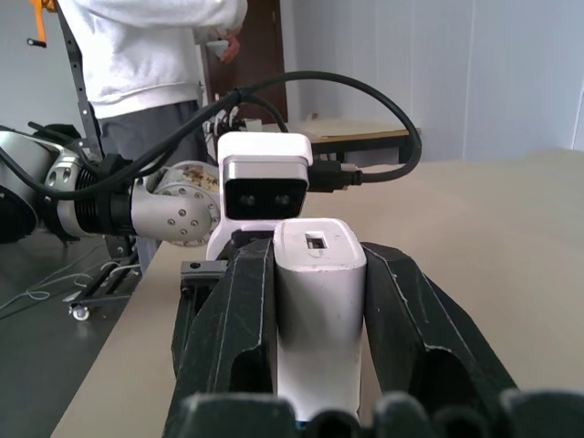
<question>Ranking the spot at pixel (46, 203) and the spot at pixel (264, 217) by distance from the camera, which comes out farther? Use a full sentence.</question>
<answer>Looking at the spot at pixel (46, 203) and the spot at pixel (264, 217), the one further back is the spot at pixel (46, 203).</answer>
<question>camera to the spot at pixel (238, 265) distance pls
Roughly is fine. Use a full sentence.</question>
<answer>Looking through the camera, the spot at pixel (238, 265) is about 8 centimetres away.</answer>
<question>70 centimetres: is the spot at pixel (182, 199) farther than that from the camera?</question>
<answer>no</answer>
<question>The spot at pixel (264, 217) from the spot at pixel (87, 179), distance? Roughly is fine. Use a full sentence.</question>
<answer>The spot at pixel (264, 217) and the spot at pixel (87, 179) sit about 15 centimetres from each other.</answer>
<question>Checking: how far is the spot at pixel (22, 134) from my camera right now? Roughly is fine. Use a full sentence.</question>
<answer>The z-distance from the camera to the spot at pixel (22, 134) is 26 centimetres.</answer>
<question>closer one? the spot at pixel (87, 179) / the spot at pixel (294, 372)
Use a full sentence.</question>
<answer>Out of the spot at pixel (87, 179) and the spot at pixel (294, 372), closest to the camera is the spot at pixel (294, 372).</answer>
